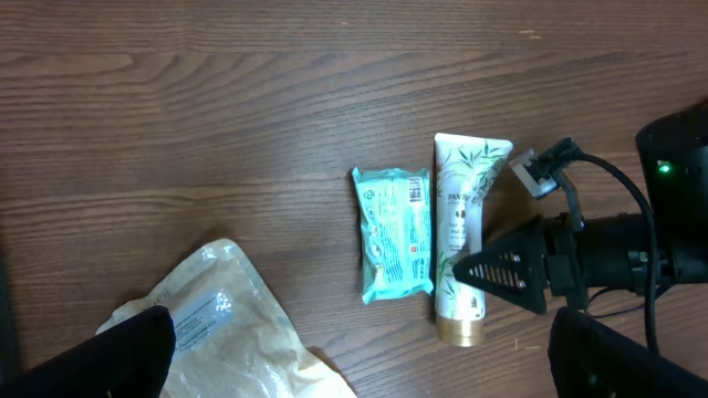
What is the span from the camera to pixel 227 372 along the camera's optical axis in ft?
1.03

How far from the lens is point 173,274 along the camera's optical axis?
1.060 ft

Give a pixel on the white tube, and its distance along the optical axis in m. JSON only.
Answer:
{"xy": [456, 233], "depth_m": 0.346}

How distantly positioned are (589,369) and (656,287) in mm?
263

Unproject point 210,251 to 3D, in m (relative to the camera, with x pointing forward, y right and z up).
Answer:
(0.326, -0.133, -0.047)

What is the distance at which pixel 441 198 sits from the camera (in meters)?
0.36

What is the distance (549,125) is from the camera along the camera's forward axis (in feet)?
1.35

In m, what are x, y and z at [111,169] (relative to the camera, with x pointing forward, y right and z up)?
(0.319, -0.220, 0.027)

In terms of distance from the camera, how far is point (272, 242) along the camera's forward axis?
0.35 metres

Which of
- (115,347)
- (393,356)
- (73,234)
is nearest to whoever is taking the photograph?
(115,347)

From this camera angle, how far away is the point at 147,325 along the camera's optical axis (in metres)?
0.08

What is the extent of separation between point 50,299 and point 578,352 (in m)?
0.40

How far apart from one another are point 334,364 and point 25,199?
31.8cm

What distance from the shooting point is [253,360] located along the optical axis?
0.32m

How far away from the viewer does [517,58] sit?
15.73 inches

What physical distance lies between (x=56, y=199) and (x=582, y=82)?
556mm

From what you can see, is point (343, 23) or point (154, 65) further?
point (343, 23)

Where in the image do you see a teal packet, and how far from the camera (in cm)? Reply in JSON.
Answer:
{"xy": [395, 233], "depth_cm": 35.0}
